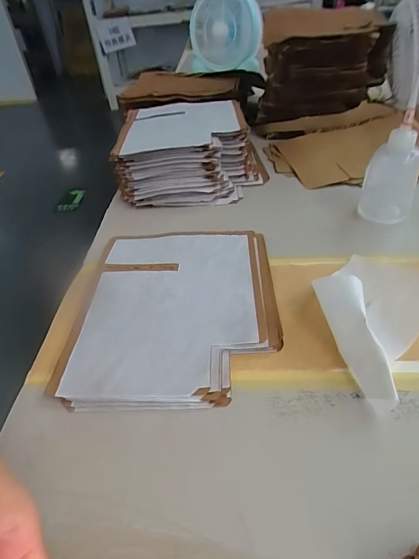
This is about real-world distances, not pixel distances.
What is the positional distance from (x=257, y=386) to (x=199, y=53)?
1258 millimetres

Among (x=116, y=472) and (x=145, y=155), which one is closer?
(x=116, y=472)

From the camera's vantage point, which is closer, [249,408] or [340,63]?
[249,408]

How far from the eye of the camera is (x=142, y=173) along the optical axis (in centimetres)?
54.5

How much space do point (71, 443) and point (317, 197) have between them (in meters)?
0.462

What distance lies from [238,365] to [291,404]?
5.8 cm

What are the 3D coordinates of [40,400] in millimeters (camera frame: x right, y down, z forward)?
(-147, 105, 317)

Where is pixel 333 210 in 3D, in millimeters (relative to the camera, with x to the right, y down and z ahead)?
(178, -100, 525)

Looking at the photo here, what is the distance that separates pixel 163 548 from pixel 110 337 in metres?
0.186

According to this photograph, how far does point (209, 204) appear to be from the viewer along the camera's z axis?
22.18 inches

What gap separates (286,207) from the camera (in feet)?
1.802

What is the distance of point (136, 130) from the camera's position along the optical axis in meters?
0.645

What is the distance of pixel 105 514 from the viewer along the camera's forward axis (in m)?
0.250

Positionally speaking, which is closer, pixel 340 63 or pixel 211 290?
pixel 211 290

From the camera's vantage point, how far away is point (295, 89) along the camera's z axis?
2.285ft

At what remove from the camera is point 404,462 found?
0.263m

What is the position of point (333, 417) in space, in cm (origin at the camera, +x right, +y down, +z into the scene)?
(10.0, 11.1, 29.4)

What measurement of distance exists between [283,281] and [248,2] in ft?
2.795

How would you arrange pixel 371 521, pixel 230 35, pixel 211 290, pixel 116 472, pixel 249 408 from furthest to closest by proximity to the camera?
pixel 230 35, pixel 211 290, pixel 249 408, pixel 116 472, pixel 371 521

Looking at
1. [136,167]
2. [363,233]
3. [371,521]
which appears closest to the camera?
[371,521]

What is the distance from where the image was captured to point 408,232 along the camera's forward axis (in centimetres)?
47.8

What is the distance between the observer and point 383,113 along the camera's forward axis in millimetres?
721

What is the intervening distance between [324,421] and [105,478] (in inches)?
6.84
